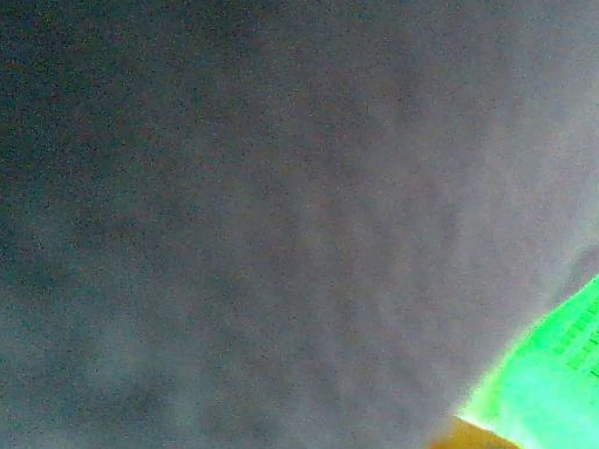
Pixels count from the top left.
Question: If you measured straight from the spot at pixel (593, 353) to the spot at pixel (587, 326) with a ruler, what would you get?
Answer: ~19 millimetres

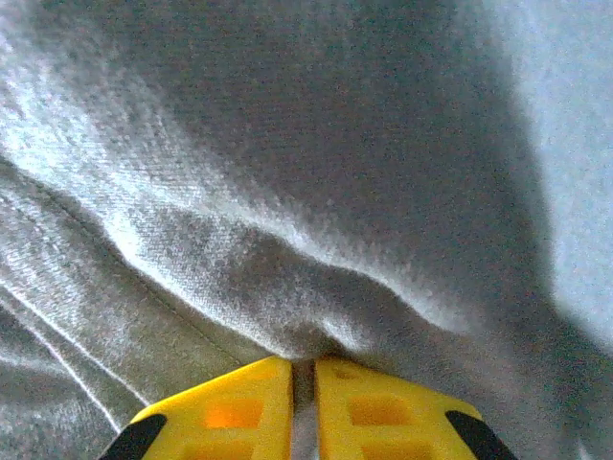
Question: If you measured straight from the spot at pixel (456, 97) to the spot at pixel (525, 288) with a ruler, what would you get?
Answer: ~42 millimetres

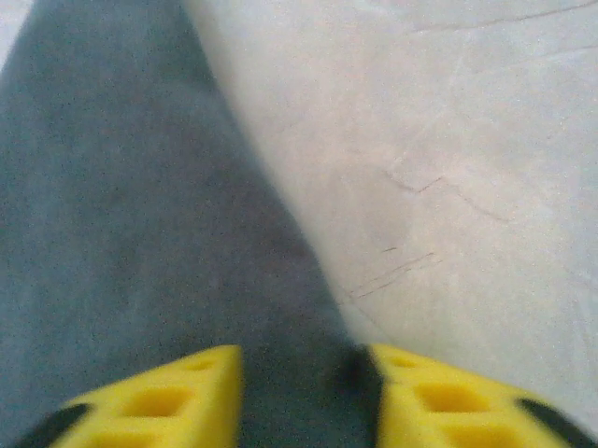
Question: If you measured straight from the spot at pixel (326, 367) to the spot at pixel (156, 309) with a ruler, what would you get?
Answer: ~46 millimetres

